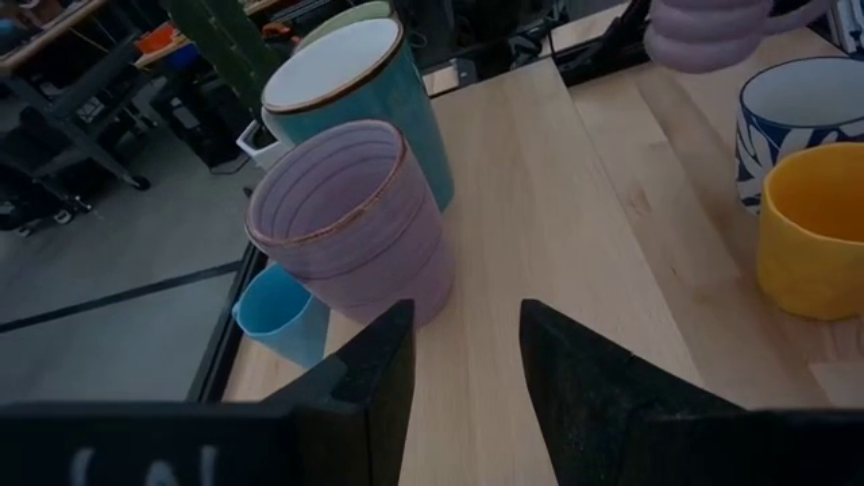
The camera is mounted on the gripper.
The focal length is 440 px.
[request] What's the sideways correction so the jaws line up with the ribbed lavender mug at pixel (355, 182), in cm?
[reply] Left by 5.4 centimeters.
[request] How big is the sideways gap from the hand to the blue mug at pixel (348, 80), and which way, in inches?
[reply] Left by 2.2 inches.
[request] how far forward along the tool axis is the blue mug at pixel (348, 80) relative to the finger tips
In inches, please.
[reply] 5.7 inches.
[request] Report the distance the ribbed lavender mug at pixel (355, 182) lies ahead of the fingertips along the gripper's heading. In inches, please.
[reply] 5.6 inches.
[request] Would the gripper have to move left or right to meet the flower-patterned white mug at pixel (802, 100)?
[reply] Right.
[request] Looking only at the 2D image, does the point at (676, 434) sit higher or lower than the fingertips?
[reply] Lower.
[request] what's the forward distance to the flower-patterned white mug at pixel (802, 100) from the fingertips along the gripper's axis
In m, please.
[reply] 0.242 meters.
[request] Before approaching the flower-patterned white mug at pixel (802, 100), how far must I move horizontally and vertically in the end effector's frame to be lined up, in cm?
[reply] Right by 26.1 centimeters; up by 4.8 centimeters.
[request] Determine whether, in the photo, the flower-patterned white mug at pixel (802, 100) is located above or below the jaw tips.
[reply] Above.
